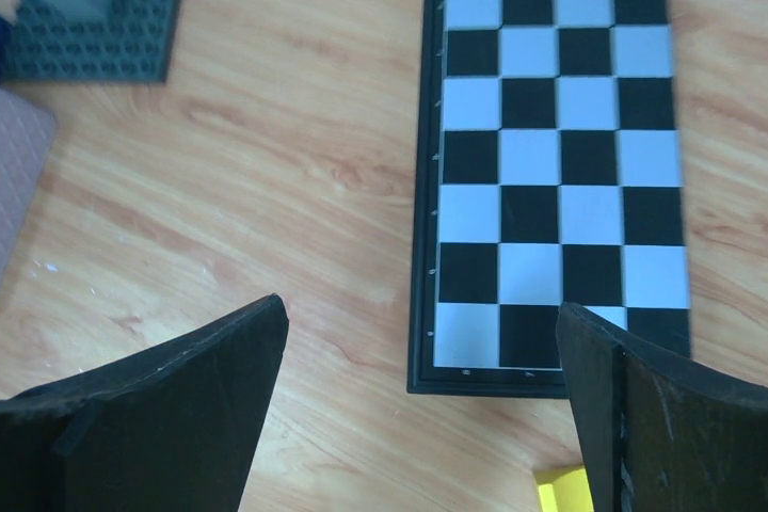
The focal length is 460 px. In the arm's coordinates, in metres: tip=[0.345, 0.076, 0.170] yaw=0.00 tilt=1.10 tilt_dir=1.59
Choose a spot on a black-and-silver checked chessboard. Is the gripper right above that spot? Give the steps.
Black-and-silver checked chessboard: at (550, 224)
Where the gripper would land: (439, 330)
Offset right in the picture ≈ 0.065 m
Offset up in the picture ≈ 0.060 m
Picture right, in the arm's axes = (cos(yaw), sin(yaw)) = (cos(0.00), sin(0.00)) = (1.000, 0.000)
Picture up, in the arm's axes = (-sin(yaw), cos(yaw)) = (0.000, 1.000)
Move = offset right × picture right + offset up × picture up = 0.065 × (1.000, 0.000) + 0.060 × (0.000, 1.000) = (0.065, 0.060) m
New position = tip + move = (0.345, 0.076) + (0.065, 0.060) = (0.410, 0.136) m
Distance to move = √(0.065² + 0.060²) = 0.088 m
Lined up (within 0.02 m)? 0.088 ≥ 0.02, so no
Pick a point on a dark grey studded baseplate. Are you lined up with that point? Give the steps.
Dark grey studded baseplate: at (117, 50)
Where the gripper would land: (439, 330)
Offset right in the picture ≈ -0.247 m
Offset up in the picture ≈ 0.214 m
Picture right, in the arm's axes = (cos(yaw), sin(yaw)) = (cos(0.00), sin(0.00)) = (1.000, 0.000)
Picture up, in the arm's axes = (-sin(yaw), cos(yaw)) = (0.000, 1.000)
Move = offset right × picture right + offset up × picture up = -0.247 × (1.000, 0.000) + 0.214 × (0.000, 1.000) = (-0.247, 0.214) m
New position = tip + move = (0.345, 0.076) + (-0.247, 0.214) = (0.098, 0.290) m
Distance to move = √((-0.247)² + 0.214²) = 0.327 m
Lined up (within 0.02 m)? 0.327 ≥ 0.02, so no
